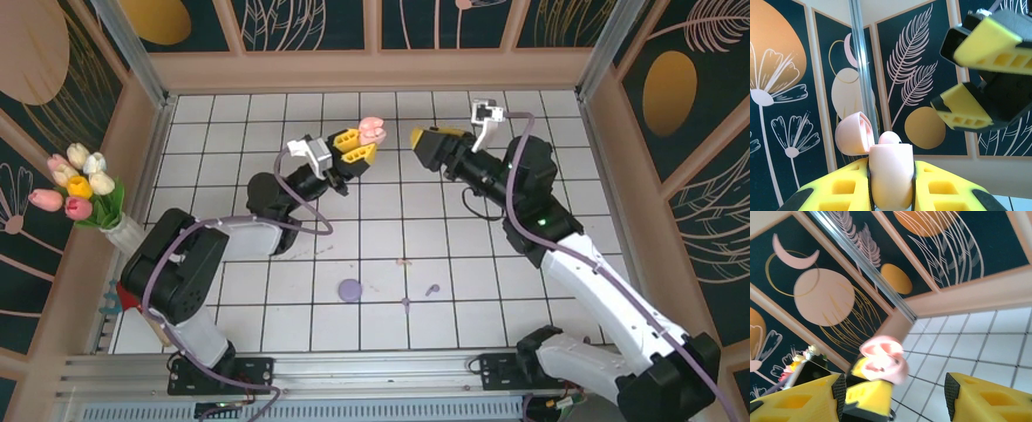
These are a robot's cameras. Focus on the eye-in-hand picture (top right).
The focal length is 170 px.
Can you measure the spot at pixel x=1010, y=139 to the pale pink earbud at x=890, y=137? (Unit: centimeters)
65.5 centimeters
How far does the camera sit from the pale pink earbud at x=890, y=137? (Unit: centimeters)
9.7 centimeters
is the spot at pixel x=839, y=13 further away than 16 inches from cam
yes
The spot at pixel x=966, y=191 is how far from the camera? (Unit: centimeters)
6.5 centimeters
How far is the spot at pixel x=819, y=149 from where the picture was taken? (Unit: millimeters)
585 millimeters
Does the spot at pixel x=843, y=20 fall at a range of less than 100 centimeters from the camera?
yes
